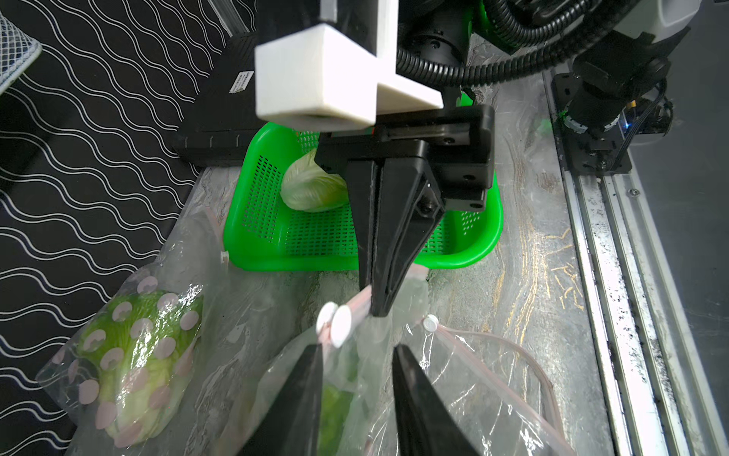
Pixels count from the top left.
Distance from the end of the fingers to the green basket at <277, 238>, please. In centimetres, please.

The green basket at <277, 238> is 38.6 cm away.

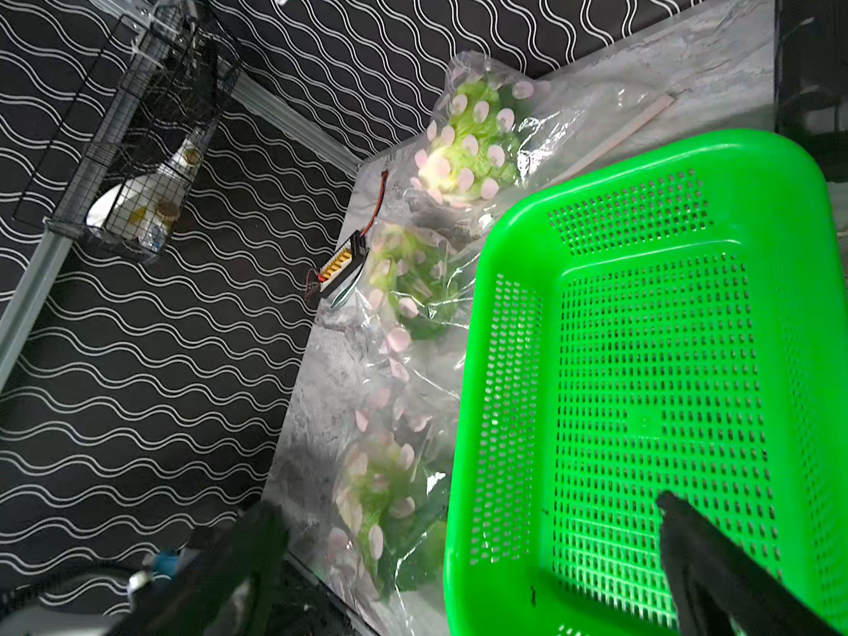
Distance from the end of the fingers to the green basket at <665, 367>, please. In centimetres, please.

The green basket at <665, 367> is 30.2 cm away.

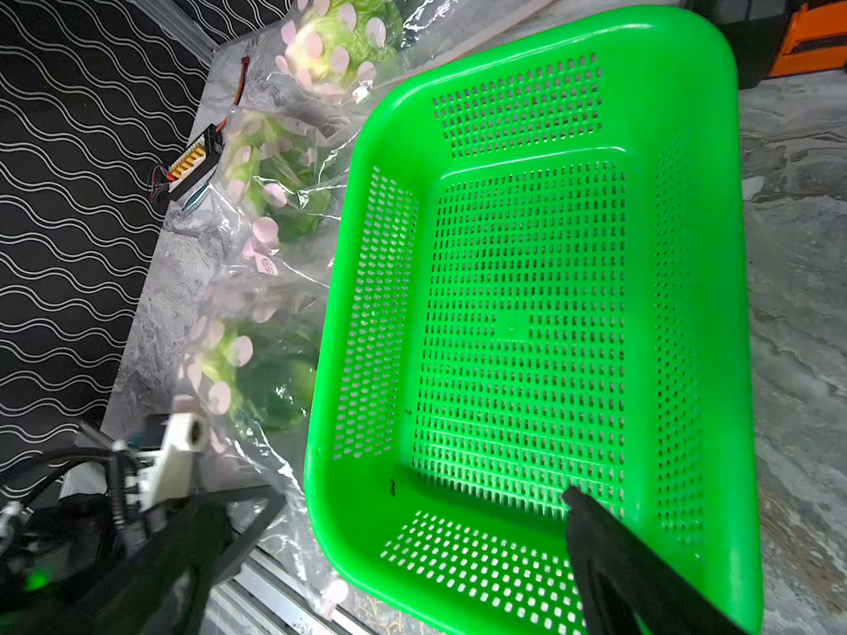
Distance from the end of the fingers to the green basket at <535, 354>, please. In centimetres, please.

The green basket at <535, 354> is 25.1 cm away.

